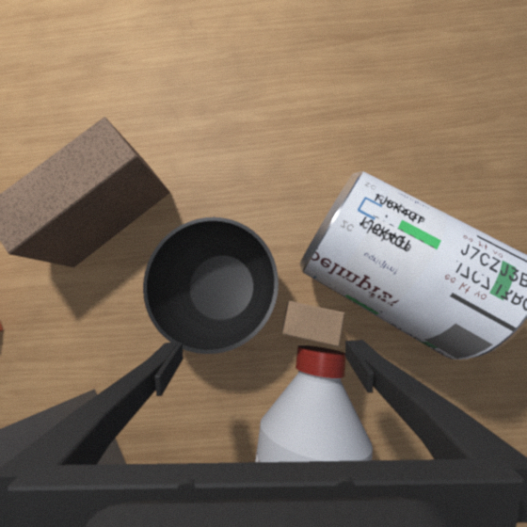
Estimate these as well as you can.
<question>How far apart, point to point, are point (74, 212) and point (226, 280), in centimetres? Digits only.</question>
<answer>11.2</answer>
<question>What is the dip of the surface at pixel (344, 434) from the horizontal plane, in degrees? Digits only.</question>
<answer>42</answer>
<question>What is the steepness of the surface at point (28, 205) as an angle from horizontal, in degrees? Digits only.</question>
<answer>0</answer>
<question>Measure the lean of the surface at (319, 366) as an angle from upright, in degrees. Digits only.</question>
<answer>79</answer>
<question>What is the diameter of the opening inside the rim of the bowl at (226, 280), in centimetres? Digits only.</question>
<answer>8.4</answer>
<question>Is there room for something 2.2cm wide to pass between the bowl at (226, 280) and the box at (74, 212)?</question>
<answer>Yes.</answer>
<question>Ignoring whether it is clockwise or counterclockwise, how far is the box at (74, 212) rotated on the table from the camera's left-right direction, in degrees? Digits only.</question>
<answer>39</answer>
